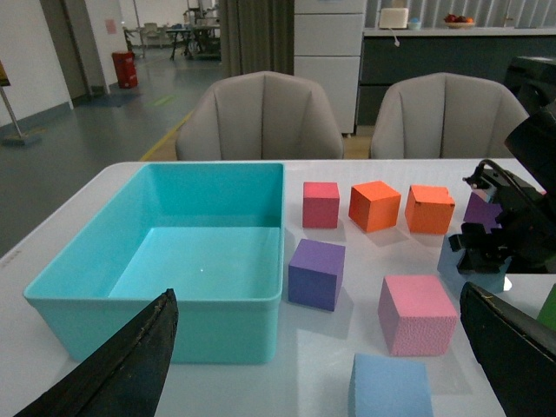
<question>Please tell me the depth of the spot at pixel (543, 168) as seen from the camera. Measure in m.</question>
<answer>0.302 m.</answer>
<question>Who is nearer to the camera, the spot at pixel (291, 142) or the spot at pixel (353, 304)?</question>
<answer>The spot at pixel (353, 304) is closest.</answer>
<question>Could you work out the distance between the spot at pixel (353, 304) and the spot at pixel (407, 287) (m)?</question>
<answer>~0.087 m</answer>
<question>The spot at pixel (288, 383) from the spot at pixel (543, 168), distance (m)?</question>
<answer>~0.306 m</answer>
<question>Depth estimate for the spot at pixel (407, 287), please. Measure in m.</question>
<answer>Estimated at 0.365 m.</answer>
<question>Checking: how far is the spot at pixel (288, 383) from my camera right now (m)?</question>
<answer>About 0.341 m from the camera.</answer>
